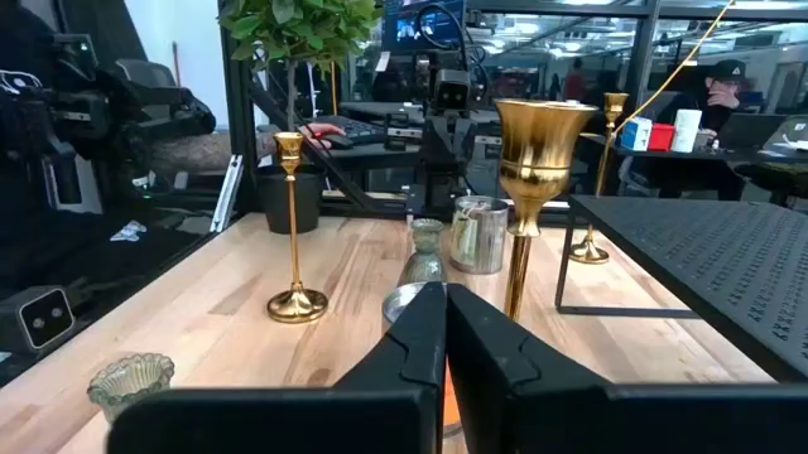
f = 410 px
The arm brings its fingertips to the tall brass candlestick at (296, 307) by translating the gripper 14.0cm left, 18.4cm down and 29.5cm forward.
